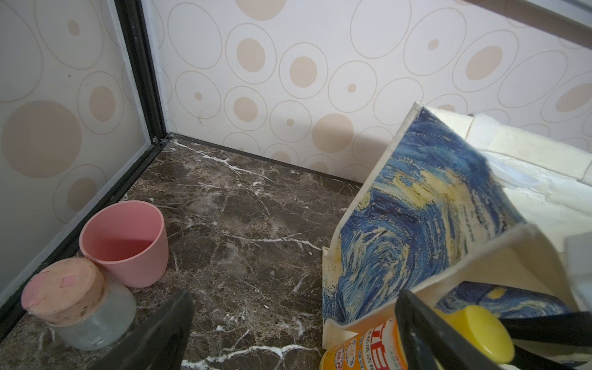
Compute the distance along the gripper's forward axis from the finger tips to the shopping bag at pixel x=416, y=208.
about 9.5 centimetres
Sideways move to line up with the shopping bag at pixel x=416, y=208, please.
11.0 centimetres right
